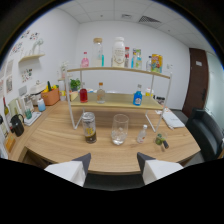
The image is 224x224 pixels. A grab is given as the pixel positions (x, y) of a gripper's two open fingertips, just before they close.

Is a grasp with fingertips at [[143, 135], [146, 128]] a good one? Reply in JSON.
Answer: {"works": true}

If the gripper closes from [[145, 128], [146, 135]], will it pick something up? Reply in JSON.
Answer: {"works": true}

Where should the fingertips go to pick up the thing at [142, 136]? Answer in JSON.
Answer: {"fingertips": [[138, 130], [148, 131]]}

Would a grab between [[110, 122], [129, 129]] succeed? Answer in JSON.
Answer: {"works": true}

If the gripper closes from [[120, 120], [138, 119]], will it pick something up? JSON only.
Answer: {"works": false, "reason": "finger_hits_object"}

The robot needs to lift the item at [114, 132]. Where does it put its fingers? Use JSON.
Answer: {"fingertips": [[110, 123], [130, 125]]}

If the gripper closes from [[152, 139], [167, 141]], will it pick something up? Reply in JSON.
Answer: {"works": true}

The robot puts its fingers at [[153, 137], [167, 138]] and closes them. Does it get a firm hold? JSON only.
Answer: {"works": true}

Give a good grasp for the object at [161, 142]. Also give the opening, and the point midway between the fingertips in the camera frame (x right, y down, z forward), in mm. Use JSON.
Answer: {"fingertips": [[153, 139], [167, 141]], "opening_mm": 88, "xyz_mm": [250, 143, 384]}

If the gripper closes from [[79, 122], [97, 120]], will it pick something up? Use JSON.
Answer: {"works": true}

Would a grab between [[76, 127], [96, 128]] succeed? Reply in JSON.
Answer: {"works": false, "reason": "misses"}

